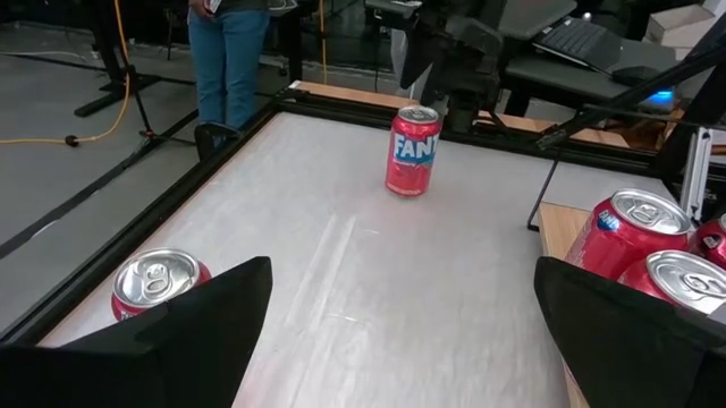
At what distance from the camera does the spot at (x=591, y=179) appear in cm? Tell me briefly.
The distance between the lens and the spot at (x=591, y=179) is 62 cm.
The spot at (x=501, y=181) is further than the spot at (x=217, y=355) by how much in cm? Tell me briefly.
The difference in camera distance, the spot at (x=501, y=181) minus the spot at (x=217, y=355), is 52 cm.
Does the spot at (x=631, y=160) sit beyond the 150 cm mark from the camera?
No
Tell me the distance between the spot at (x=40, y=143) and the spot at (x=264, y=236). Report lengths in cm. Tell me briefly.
As the crow flies, the spot at (x=40, y=143) to the spot at (x=264, y=236) is 237 cm.
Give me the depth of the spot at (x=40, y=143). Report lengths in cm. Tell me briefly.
The z-distance from the camera to the spot at (x=40, y=143) is 205 cm.
